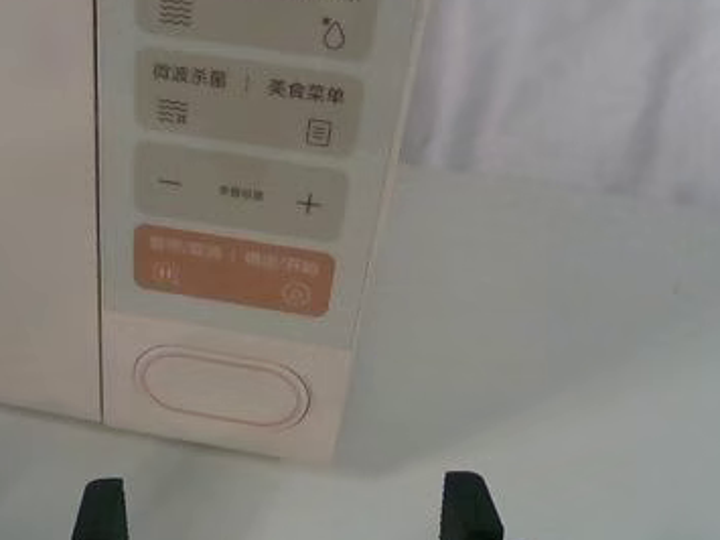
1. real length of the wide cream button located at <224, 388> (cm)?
About 5.7 centimetres.
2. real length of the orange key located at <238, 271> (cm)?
About 5.9 centimetres.
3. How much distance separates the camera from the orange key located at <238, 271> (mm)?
Roughly 235 millimetres from the viewpoint.
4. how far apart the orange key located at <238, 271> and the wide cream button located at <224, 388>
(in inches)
1.9 inches
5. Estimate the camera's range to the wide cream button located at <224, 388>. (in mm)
It's about 261 millimetres away.
